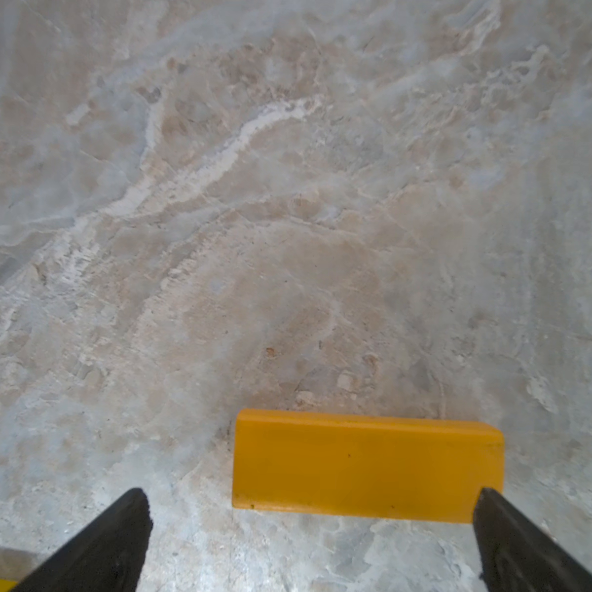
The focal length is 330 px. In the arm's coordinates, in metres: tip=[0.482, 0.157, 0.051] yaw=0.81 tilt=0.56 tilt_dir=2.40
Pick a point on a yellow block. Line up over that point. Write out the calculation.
Yellow block: at (366, 463)
Spot straight below the gripper: (308, 479)
Gap right in the picture ≈ 0.019 m
Gap up in the picture ≈ 0.004 m
Picture right, in the arm's axes = (cos(yaw), sin(yaw)) = (cos(0.81), sin(0.81)) = (0.689, 0.724)
Picture up, in the arm's axes = (-sin(yaw), cos(yaw)) = (-0.724, 0.689)
Move = gap right · picture right + gap up · picture up = 0.019 · (0.689, 0.724) + 0.004 · (-0.724, 0.689) = (0.010, 0.017) m
Goal = tip + move = (0.482, 0.157) + (0.010, 0.017) = (0.492, 0.174) m
Distance to move = √(0.010² + 0.017²) = 0.01972 m
Already lined up (within 0.02 m)? 0.01972 < 0.02, so yes
